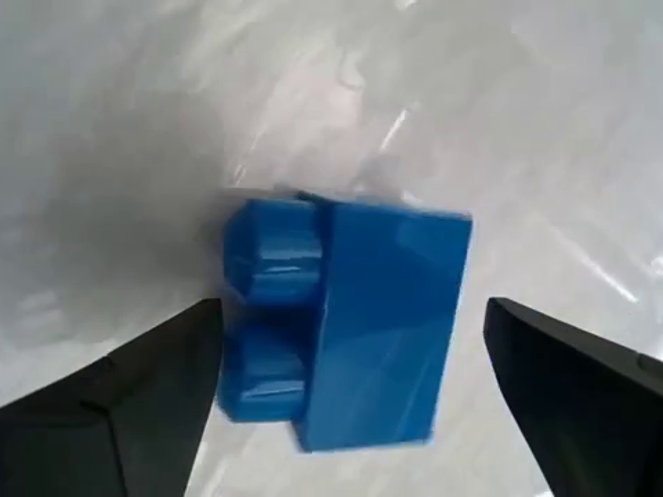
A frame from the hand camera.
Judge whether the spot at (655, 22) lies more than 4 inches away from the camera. yes
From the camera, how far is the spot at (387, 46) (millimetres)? 133
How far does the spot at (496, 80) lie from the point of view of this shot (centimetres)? 14.8
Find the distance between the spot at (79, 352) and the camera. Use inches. 4.7
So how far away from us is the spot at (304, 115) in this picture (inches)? 5.1
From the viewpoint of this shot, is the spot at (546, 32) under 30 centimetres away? yes
